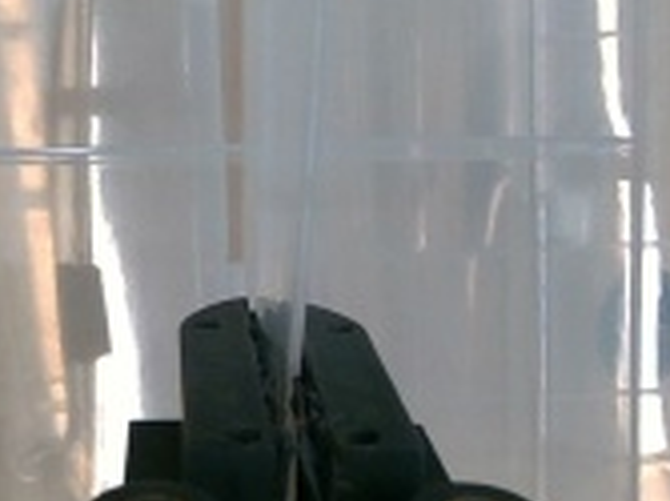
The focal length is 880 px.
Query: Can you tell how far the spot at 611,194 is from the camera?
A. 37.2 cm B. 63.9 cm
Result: A
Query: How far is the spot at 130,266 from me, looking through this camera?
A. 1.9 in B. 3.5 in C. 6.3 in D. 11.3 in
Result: D
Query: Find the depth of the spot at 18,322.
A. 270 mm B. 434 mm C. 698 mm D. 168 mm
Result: A
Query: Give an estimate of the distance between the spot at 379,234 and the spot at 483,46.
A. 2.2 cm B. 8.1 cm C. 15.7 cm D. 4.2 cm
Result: B
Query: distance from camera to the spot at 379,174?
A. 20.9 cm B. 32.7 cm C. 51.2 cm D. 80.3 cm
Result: B
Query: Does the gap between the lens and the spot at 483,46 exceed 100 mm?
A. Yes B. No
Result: A
